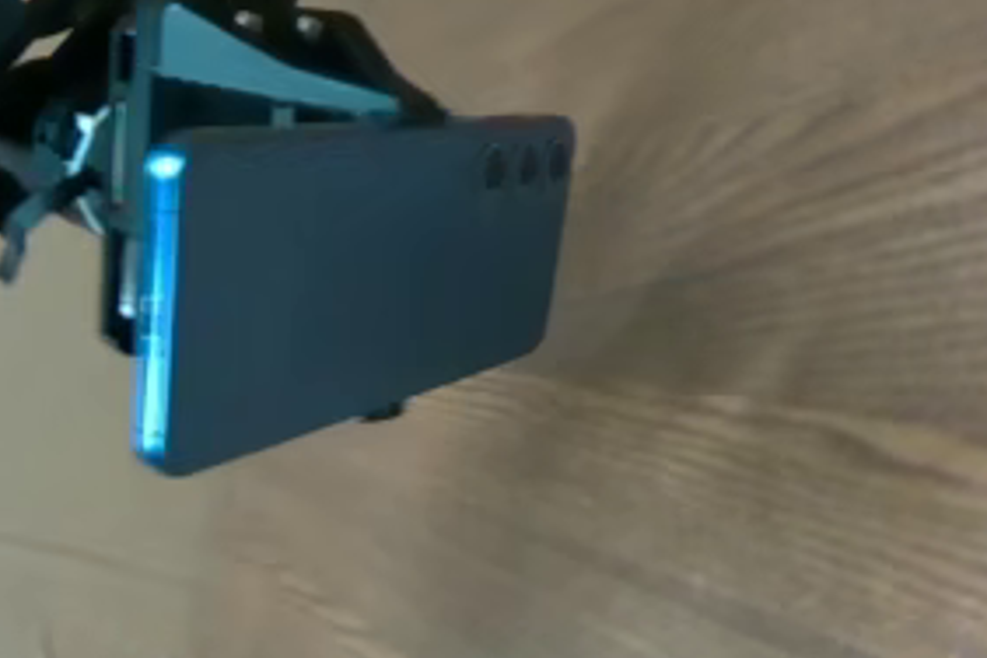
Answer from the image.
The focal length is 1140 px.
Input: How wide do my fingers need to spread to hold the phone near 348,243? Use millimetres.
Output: Width-wise, the phone near 348,243 comes in at 76 mm.
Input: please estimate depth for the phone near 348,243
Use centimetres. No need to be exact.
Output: The z-distance from the camera to the phone near 348,243 is 27 cm.
